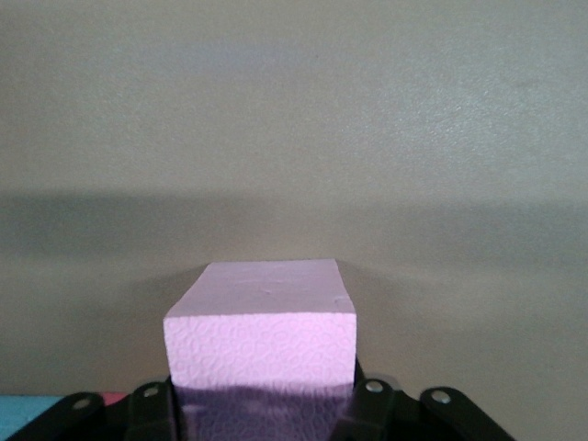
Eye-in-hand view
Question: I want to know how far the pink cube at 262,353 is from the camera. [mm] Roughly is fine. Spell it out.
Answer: One hundred eleven millimetres.

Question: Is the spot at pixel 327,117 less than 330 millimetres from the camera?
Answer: Yes.

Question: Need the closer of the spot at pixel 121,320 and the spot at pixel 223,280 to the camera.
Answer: The spot at pixel 223,280.

